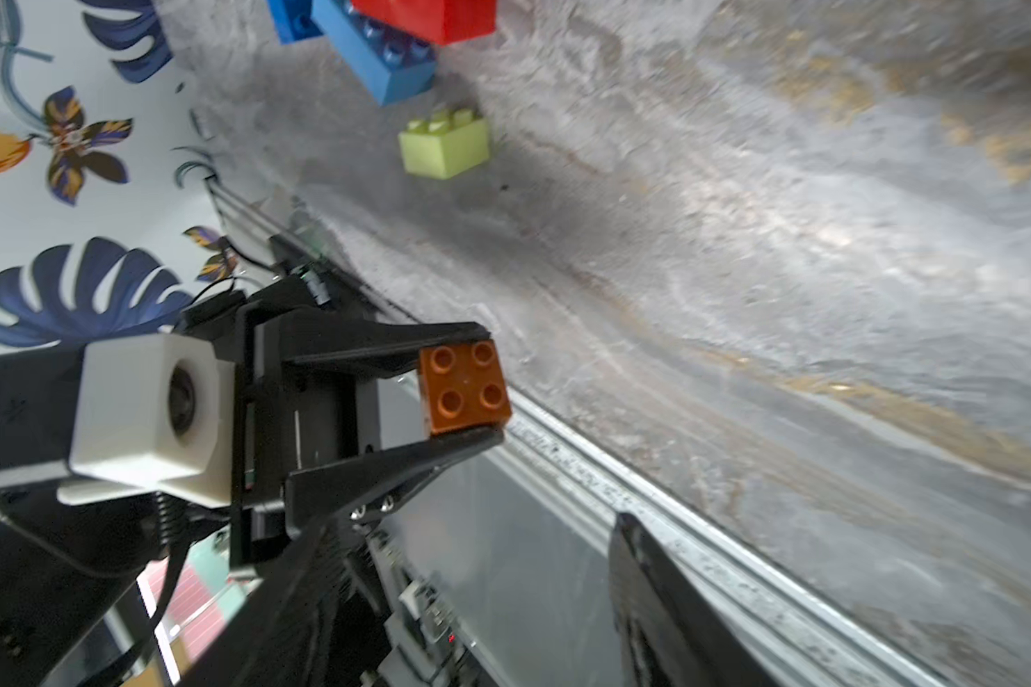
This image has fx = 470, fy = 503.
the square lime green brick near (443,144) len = 44 millimetres
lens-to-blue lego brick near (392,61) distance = 219 millimetres
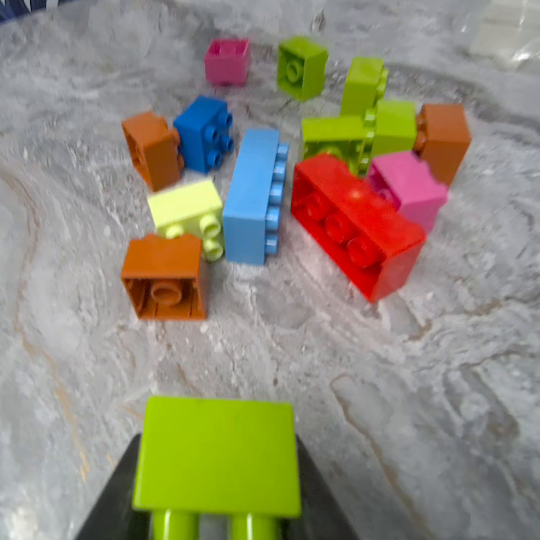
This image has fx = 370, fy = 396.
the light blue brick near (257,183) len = 66 millimetres
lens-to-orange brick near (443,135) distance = 181 millimetres
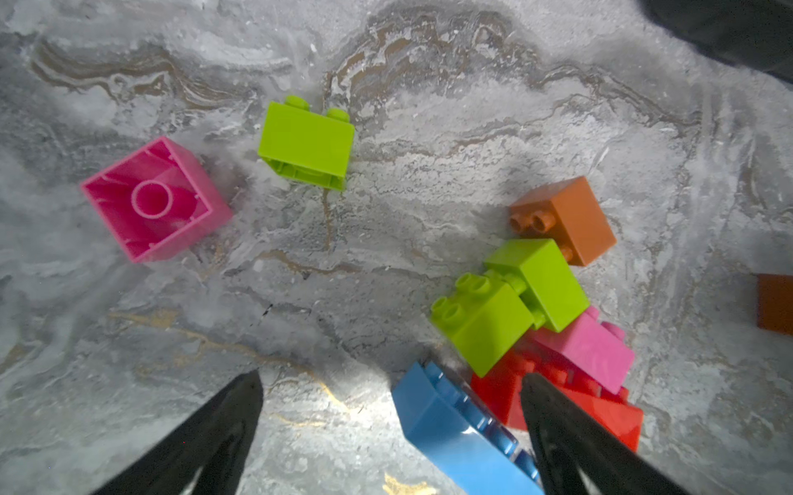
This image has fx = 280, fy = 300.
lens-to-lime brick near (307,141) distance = 102 millimetres
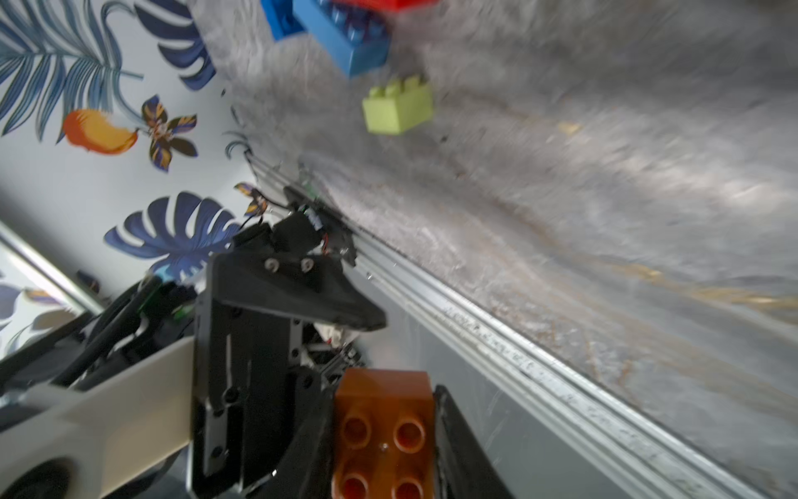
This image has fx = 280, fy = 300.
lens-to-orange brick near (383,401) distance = 81 millimetres
